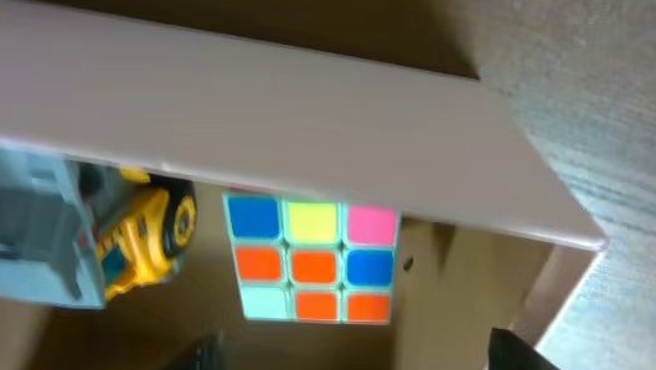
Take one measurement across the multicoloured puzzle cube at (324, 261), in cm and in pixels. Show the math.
True span ≈ 5.5 cm
Endpoints: (233, 255), (394, 267)
Span in pixels = √((394 − 233)² + (267 − 255)²) = 161 px
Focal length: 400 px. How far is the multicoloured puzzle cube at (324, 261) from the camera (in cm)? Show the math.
Distance = focal length × true span ÷ span in pixels = 400 × 5.5 ÷ 161 = 13.7 cm
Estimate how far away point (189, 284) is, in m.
0.223
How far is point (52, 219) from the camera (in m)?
0.117
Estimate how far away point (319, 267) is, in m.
0.139
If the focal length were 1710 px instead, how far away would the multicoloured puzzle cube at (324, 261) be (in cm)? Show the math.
Distance = focal length × true span ÷ span in pixels = 1710 × 5.5 ÷ 161 = 58.4 cm
